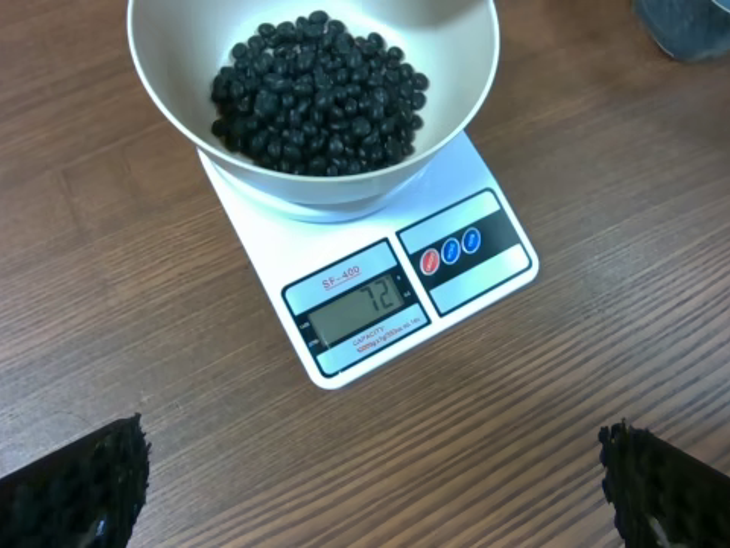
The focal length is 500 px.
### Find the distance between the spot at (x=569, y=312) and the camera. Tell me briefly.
From where the picture was taken, the spot at (x=569, y=312) is about 0.303 meters away.

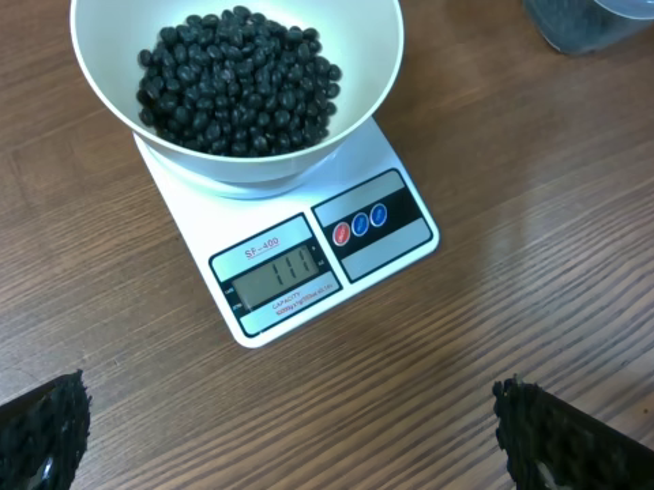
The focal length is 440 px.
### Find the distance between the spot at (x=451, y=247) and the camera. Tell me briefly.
From where the picture was taken, the spot at (x=451, y=247) is about 0.320 meters away.

